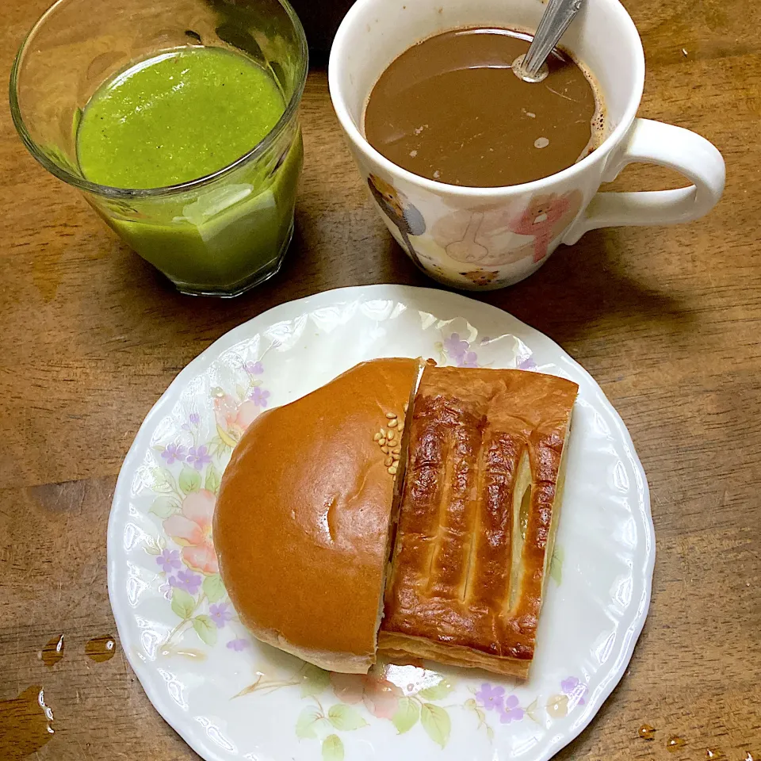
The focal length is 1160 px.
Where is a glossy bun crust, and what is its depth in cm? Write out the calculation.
Position in the image: (315, 518)
Opposite edges: (289, 652), (344, 373)
Apparent span = √((344 − 289)² + (652 − 373)²) = 284 px
Physical span ≈ 7.8 cm
Distance from the camera = focal length × physical span ÷ apparent span = 1160 × 7.8 ÷ 284 = 31.9 cm
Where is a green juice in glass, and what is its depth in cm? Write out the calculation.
Position in the image: (191, 147)
Opposite edges: (148, 59), (248, 284)
Apparent span = √((248 − 148)² + (284 − 59)²) = 246 px
Physical span ≈ 7.7 cm
Distance from the camera = focal length × physical span ÷ apparent span = 1160 × 7.7 ÷ 246 = 36.3 cm
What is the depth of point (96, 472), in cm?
36.5
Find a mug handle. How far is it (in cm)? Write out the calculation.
Position in the image: (656, 201)
Opposite edges: (563, 238), (717, 149)
Apparent span = √((717 − 563)² + (238 − 149)²) = 178 px
Physical span ≈ 4.9 cm
Distance from the camera = focal length × physical span ÷ apparent span = 1160 × 4.9 ÷ 178 = 31.9 cm
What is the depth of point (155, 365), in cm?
37.8
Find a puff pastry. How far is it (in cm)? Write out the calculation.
Position in the image: (476, 517)
Opposite edges: (454, 664), (502, 372)
Apparent span = √((502 − 454)² + (664 − 372)²) = 296 px
Physical span ≈ 8.3 cm
Distance from the camera = focal length × physical span ÷ apparent span = 1160 × 8.3 ÷ 296 = 32.5 cm
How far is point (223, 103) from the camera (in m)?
0.365
